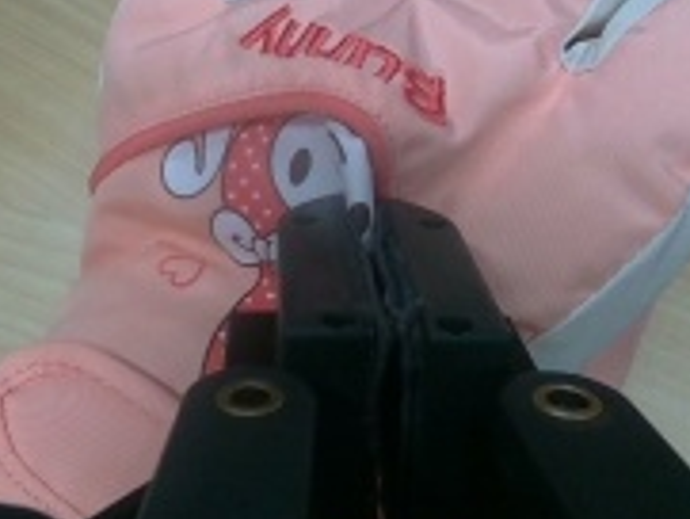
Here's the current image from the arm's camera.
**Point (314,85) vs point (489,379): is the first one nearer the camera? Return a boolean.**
False

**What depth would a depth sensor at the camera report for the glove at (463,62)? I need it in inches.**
4.6 in.

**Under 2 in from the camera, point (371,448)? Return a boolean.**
False

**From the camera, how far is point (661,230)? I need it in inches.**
4.4 in.

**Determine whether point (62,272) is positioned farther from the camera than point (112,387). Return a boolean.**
True

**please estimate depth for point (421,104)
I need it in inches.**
4.5 in.

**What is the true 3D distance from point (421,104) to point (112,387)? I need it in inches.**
2.2 in.

